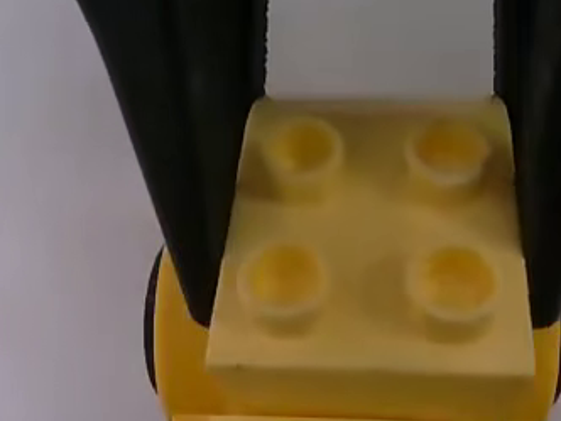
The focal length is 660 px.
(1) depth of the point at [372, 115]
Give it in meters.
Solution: 0.078 meters
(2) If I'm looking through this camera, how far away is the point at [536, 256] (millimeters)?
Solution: 68 millimeters
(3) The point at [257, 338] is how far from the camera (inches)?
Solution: 2.7 inches
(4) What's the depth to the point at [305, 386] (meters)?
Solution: 0.066 meters
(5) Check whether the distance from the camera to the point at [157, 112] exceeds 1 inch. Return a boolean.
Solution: True
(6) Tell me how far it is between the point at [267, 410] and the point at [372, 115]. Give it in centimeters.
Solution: 3.6 centimeters
